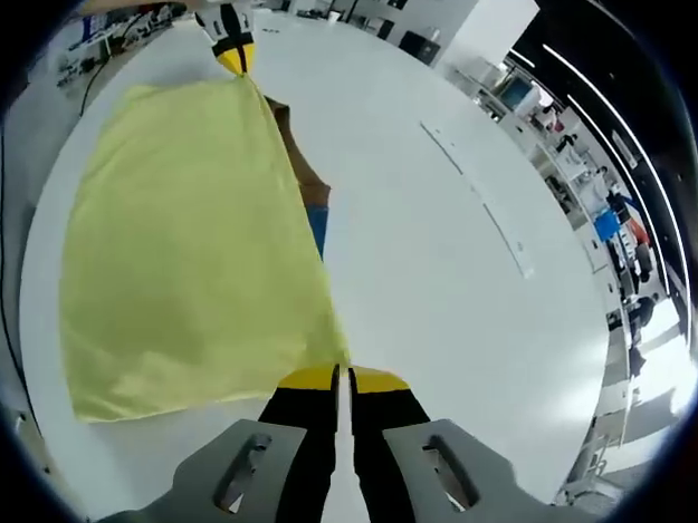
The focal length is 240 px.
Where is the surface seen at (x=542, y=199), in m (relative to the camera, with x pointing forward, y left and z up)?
(0.447, -0.503, 0.162)

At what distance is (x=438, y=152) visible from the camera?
1.002 feet

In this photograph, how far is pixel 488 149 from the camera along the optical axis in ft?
1.37

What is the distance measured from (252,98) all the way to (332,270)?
0.754 feet

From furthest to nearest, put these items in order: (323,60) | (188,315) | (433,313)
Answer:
(323,60) > (433,313) > (188,315)

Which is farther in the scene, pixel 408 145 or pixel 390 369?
pixel 408 145

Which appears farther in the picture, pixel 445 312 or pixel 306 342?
pixel 445 312

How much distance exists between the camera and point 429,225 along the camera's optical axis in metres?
0.22

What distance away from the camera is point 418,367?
15.0 cm

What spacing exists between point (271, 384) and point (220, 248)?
89mm

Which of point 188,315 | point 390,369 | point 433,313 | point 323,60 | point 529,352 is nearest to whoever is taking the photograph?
point 188,315

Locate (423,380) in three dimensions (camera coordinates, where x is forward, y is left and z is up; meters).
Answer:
(0.147, -0.053, -0.084)

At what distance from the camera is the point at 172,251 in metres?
0.12

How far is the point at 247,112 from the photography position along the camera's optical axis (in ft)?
0.68

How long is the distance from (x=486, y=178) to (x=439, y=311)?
28.2cm

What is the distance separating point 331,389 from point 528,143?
2.32 metres

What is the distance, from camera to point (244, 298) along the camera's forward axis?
0.13 meters

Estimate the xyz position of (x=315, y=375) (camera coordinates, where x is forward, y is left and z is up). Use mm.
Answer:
(94, 14, -50)

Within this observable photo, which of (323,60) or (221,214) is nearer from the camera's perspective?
(221,214)

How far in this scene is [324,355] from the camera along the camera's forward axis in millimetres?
133

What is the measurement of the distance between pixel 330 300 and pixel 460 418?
141mm

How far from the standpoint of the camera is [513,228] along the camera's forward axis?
11.54 inches

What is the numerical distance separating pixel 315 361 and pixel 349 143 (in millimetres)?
219
